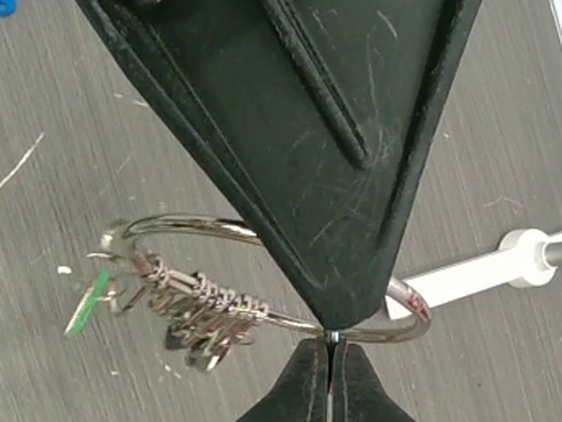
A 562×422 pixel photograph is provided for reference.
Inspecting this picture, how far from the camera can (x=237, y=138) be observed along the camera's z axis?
0.114 metres

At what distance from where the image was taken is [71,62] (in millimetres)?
491

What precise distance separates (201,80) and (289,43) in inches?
0.62

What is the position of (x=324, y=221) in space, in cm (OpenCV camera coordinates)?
(0.8, 0.2, 12.1)

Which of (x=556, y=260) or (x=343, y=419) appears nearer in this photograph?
(x=343, y=419)

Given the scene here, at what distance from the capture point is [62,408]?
0.438 metres

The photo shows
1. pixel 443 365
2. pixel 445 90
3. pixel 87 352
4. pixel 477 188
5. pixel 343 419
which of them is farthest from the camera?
pixel 477 188

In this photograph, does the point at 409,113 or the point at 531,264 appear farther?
the point at 531,264

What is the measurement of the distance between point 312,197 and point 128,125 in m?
0.403

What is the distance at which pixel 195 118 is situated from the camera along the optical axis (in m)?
0.109

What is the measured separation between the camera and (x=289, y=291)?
20.81 inches

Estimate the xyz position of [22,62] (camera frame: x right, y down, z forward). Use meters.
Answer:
(-0.180, -0.102, 0.477)

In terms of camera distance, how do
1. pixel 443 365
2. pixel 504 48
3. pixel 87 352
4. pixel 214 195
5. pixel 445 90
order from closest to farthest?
pixel 445 90 < pixel 87 352 < pixel 214 195 < pixel 443 365 < pixel 504 48

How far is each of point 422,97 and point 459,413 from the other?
52.6cm

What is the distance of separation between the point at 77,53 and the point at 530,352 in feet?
1.629

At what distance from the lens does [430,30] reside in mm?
111

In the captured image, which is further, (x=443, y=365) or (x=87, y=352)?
(x=443, y=365)

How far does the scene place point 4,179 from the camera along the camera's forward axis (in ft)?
1.491

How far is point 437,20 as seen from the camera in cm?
11.1

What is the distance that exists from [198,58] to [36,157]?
39.1cm

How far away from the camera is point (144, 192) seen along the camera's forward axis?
0.494m

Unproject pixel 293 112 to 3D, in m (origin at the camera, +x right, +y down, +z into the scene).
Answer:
(0.002, -0.017, 0.113)

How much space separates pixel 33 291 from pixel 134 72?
0.381m
